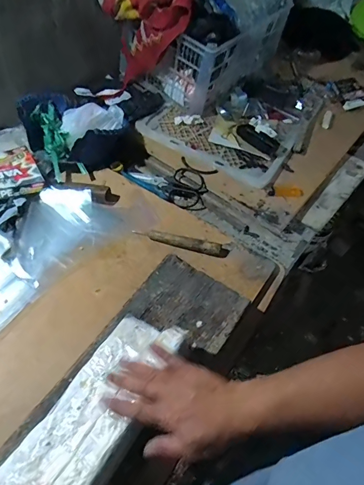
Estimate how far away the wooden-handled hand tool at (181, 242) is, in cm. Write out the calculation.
Opposite edges: (133, 231), (228, 253)
Real span across the line of sight: about 19.1 cm
Span in the image = sqrt((228 - 133)^2 + (253 - 231)^2) = 98 px
Focal length: about 370 px
Depth = focal length * real span / span in the image = 370 * 19.1 / 98 = 72.1 cm
